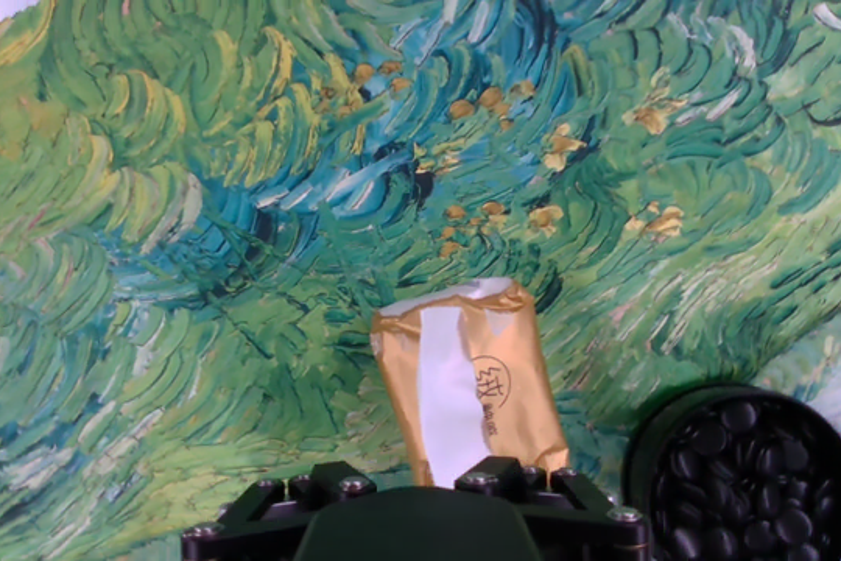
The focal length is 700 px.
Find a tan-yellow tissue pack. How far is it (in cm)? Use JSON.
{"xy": [457, 349], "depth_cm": 36.9}
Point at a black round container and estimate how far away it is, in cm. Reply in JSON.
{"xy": [737, 483], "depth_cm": 41.3}
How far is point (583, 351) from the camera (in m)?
0.455
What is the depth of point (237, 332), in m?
0.446
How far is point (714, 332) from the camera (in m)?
0.457
